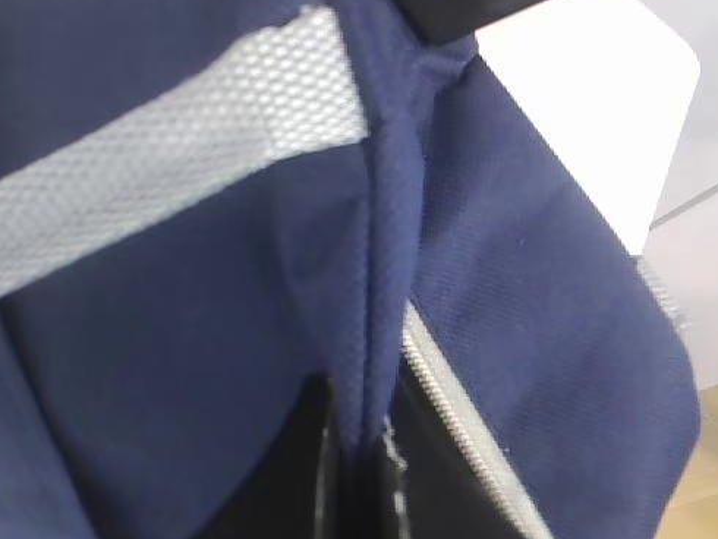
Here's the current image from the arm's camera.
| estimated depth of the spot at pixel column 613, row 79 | 0.679 meters. |
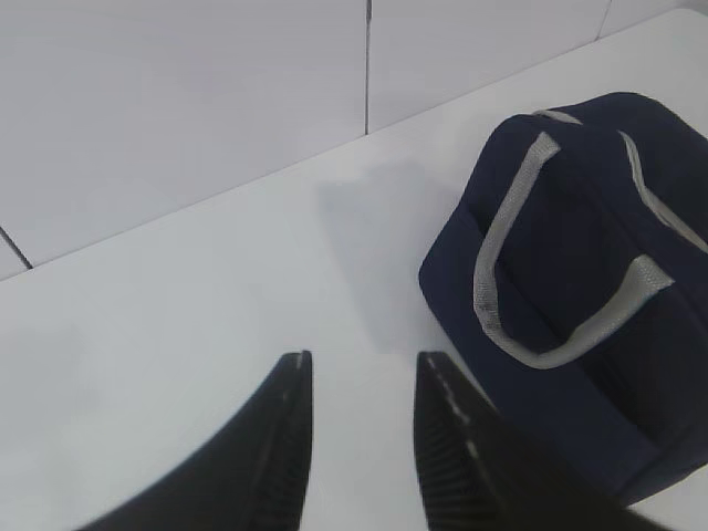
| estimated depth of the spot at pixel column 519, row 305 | 0.359 meters. |
